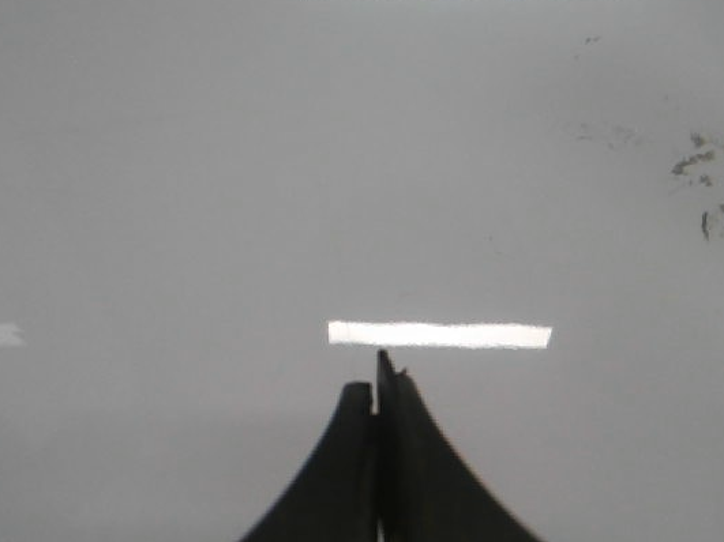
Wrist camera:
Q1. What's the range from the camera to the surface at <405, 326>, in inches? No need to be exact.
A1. 13 in

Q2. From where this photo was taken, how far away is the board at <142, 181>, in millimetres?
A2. 361 mm

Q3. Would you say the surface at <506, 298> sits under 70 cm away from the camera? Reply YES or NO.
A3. YES

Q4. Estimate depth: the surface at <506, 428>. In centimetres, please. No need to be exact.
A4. 33 cm

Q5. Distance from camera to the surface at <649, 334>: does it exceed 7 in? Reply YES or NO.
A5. YES

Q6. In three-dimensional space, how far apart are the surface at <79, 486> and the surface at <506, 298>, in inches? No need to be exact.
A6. 9 in

